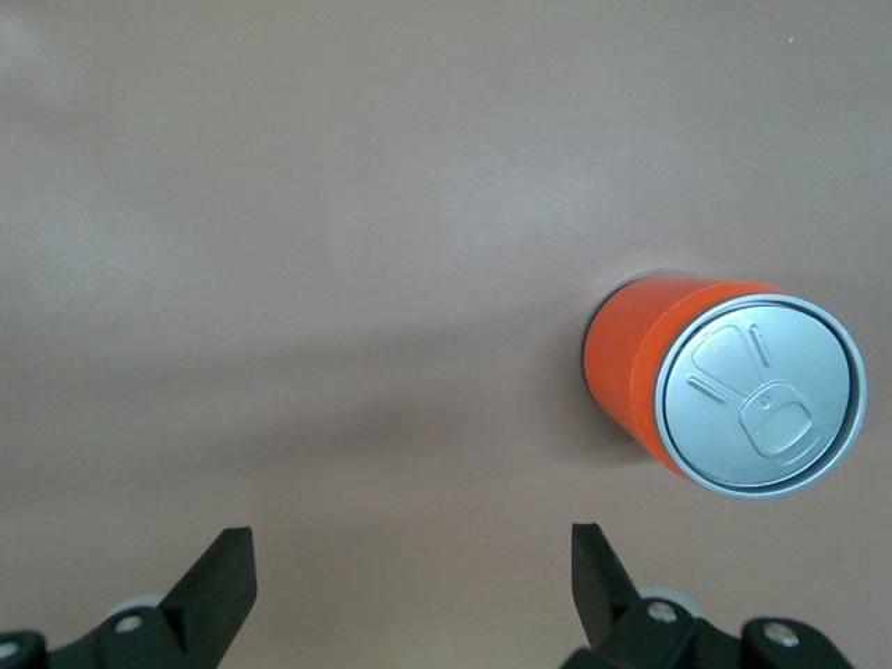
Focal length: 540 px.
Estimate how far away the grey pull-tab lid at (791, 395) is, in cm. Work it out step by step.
Real size ≈ 16.4 cm
Edges: (657, 395), (866, 395)
Size in the image = 866 - 657 = 209 px
Distance from the camera = focal length * real size / size in the image = 540 * 16.4 / 209 = 42.4 cm
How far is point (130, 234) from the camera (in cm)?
61.2
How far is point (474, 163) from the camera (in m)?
0.594
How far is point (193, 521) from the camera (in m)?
0.665
